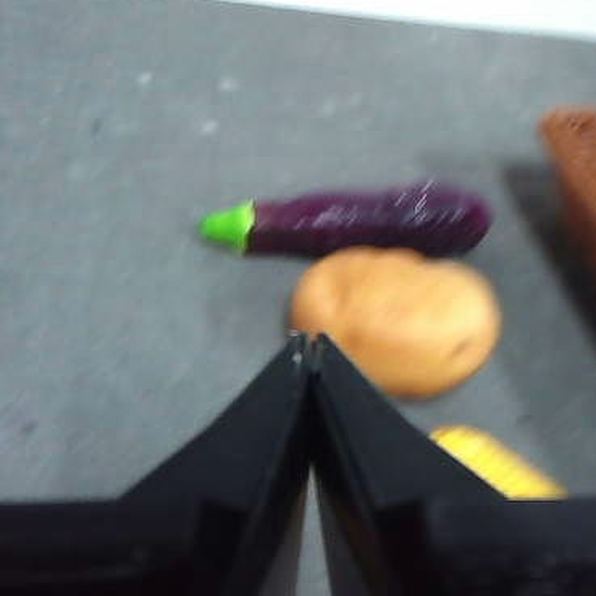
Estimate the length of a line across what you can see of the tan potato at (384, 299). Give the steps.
Physical size ~ 8.3 cm
Edges: (324, 258), (480, 364)
Size in pixels = sqrt((480 - 324)**2 + (364 - 258)**2) = 189 px
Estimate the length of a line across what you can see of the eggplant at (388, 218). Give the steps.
Physical size ~ 16.4 cm
Edges: (204, 218), (488, 218)
Size in pixels = 488 - 204 = 284 px
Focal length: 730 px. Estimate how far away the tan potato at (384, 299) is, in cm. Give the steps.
Distance = focal length * physical size / size in pixels = 730 * 8.3 / 189 = 32.1 cm
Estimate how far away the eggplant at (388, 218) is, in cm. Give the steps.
Distance = focal length * physical size / size in pixels = 730 * 16.4 / 284 = 42.2 cm
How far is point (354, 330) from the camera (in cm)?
31.3
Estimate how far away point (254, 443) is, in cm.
9.0
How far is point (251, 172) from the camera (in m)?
0.484
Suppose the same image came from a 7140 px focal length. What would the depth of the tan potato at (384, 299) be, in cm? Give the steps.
Distance = focal length * physical size / size in pixels = 7140 * 8.3 / 189 = 313.6 cm
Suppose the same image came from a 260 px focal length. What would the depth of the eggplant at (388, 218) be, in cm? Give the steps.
Distance = focal length * physical size / size in pixels = 260 * 16.4 / 284 = 15.0 cm
